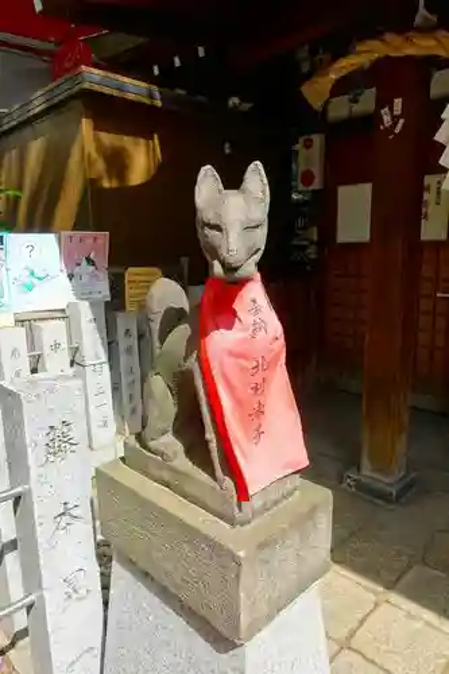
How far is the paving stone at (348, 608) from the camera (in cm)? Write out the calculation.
Endpoints: (368, 590), (328, 638)
Actual size ≈ 33.8 cm
Size in pixels = sqrt((368 - 328)^2 + (638 - 590)^2) = 62 px
Focal length ≈ 490 px
Depth = focal length * actual size / size in pixels = 490 * 33.8 / 62 = 267.1 cm
